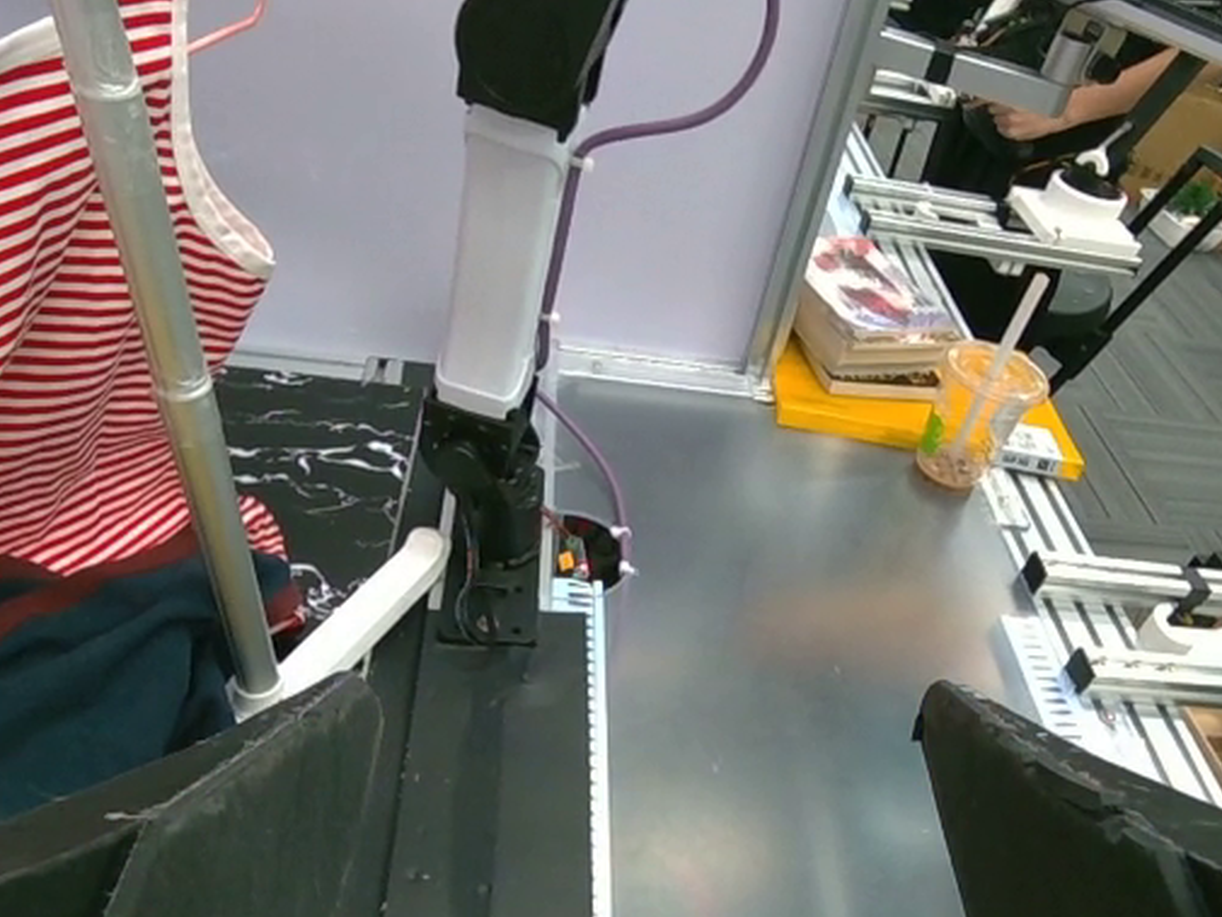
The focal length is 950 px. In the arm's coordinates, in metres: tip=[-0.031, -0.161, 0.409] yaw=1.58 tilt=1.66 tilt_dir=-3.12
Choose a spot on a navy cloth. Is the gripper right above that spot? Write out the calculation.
Navy cloth: at (93, 673)
Going straight down, the gripper lands: below the image
Error right in the image ~ -0.227 m
Error up in the image ~ 0.193 m
Image right, in the arm's axes = (cos(yaw), sin(yaw)) = (cos(1.58), sin(1.58)) = (-0.009, 1.000)
Image up, in the arm's axes = (-sin(yaw), cos(yaw)) = (-1.000, -0.009)
Move = error right * image right + error up * image up = -0.227 * (-0.009, 1.000) + 0.193 * (-1.000, -0.009) = (-0.191, -0.229) m
Goal = tip + move = (-0.031, -0.161) + (-0.191, -0.229) = (-0.222, -0.390) m
Distance to move = sqrt((-0.191)**2 + (-0.229)**2) = 0.298 m
Lined up (within 0.02 m)? 0.298 >= 0.02, so no
